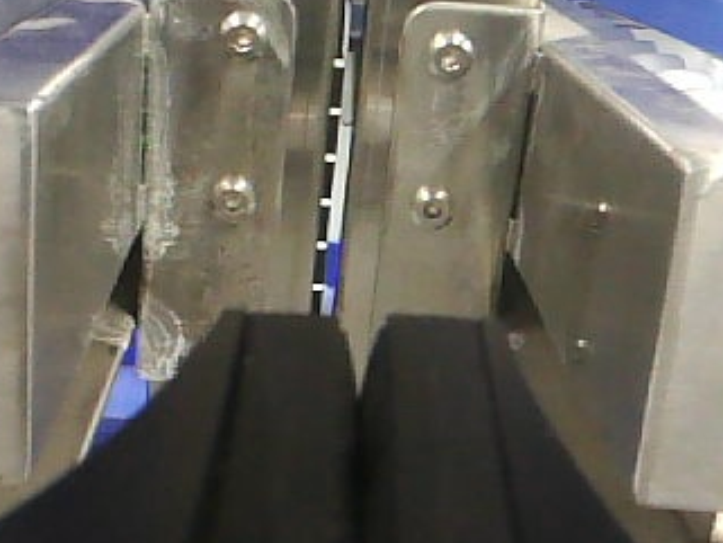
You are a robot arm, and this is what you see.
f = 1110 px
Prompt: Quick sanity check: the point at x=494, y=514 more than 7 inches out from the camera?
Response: No

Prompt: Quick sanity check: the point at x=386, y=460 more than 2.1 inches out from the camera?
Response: Yes

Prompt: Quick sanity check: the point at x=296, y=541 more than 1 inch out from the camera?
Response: Yes

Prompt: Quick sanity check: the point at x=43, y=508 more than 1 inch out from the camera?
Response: Yes

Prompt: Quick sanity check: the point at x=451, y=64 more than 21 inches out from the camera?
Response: No

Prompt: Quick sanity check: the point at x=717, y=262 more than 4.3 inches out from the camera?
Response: Yes

